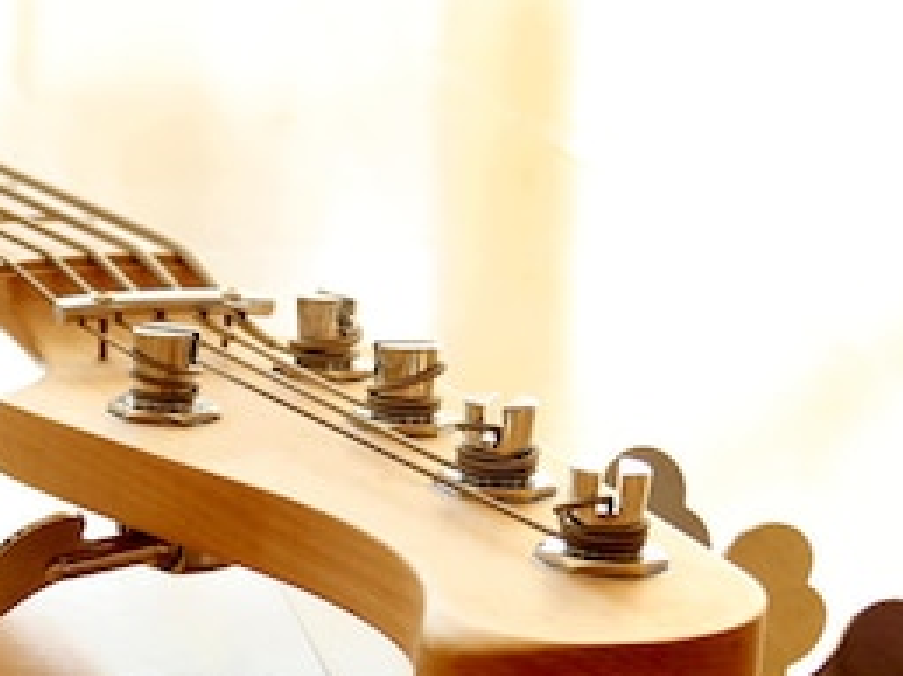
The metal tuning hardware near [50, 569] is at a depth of 67 cm.
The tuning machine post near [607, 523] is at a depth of 59 cm.
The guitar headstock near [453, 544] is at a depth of 60 cm.
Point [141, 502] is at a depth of 65 cm.
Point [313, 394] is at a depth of 68 cm.
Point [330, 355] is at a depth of 70 cm.
